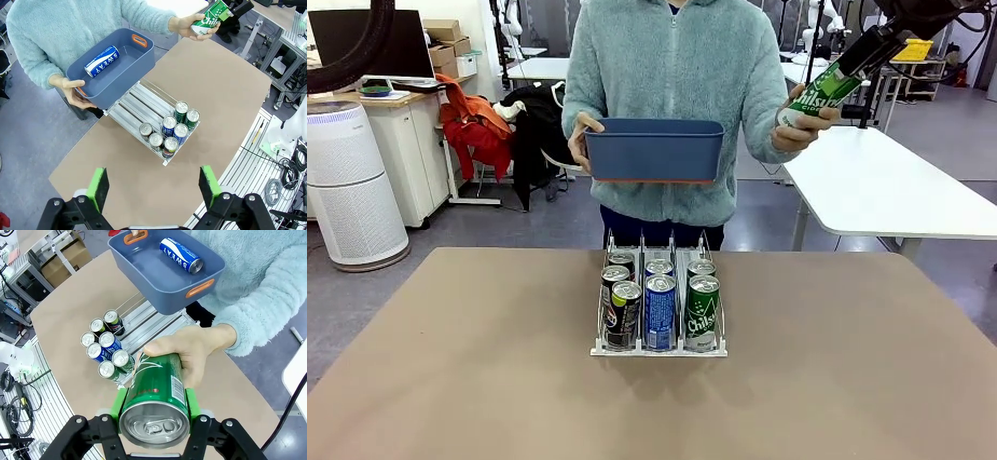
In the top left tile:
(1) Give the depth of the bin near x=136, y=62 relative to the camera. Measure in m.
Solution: 0.510
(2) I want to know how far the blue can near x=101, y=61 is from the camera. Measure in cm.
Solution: 57.5
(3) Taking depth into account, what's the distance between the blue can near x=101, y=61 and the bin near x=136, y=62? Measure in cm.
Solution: 15.1
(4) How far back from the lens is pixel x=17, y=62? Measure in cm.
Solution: 226.4
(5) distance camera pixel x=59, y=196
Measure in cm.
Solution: 144.0
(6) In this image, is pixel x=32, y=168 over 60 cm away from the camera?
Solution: Yes.
